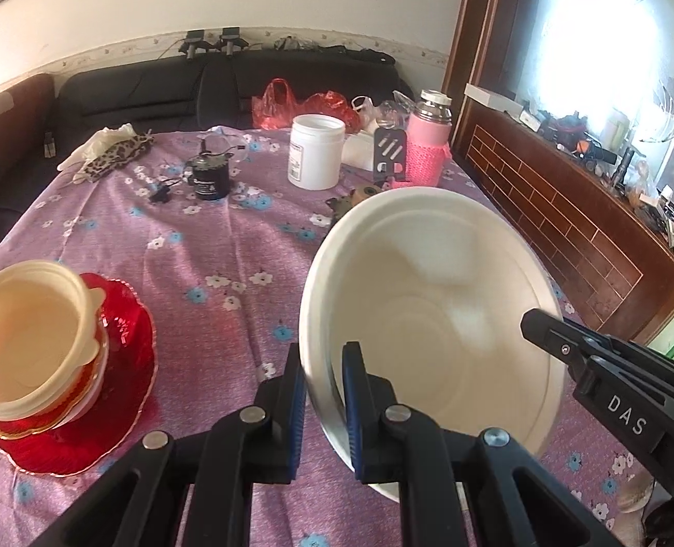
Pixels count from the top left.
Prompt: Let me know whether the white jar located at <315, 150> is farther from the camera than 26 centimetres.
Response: Yes.

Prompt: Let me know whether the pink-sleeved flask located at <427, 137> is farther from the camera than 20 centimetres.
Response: Yes.

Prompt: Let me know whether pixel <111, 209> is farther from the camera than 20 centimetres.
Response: Yes.

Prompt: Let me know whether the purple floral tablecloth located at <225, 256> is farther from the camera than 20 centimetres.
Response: Yes.

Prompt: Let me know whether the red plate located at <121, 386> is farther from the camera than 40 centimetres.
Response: No.

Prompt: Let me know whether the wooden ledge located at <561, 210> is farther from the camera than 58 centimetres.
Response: Yes.

